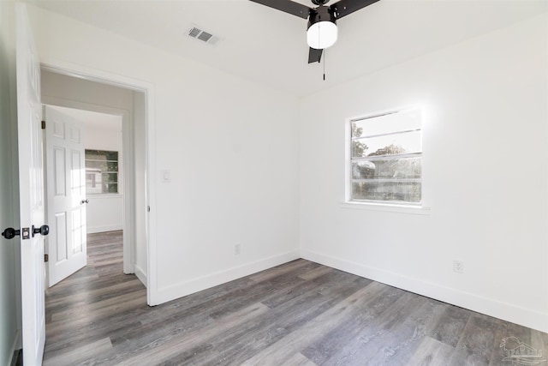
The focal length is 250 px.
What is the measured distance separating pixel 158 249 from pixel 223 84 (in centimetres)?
195

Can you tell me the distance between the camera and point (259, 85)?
3293mm

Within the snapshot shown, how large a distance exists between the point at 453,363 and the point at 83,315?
9.70 ft

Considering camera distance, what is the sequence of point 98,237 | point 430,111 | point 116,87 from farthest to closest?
point 98,237
point 116,87
point 430,111

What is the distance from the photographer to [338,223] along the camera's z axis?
3348 mm

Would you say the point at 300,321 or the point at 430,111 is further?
the point at 430,111

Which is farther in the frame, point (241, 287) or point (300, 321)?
point (241, 287)

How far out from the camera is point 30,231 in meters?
1.31

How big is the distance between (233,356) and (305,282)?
1.38 m

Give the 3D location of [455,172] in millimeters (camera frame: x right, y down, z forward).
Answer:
(1741, -99, 2393)

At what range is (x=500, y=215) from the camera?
7.11 feet

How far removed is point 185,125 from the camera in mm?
2625

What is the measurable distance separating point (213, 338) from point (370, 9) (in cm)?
276

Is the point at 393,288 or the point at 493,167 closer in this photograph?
the point at 493,167

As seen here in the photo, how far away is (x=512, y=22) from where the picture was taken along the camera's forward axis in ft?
6.72

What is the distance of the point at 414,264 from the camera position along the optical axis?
104 inches

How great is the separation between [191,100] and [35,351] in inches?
89.4

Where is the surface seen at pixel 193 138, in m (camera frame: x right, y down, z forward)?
(-0.87, -0.48, 2.68)

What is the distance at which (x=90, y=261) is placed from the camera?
370 centimetres

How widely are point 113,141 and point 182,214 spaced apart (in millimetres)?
4912

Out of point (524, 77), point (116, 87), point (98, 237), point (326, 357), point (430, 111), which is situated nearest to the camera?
point (326, 357)

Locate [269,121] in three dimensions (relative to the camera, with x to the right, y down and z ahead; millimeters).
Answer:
(-65, -854, 3445)

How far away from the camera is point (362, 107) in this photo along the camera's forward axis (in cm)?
306
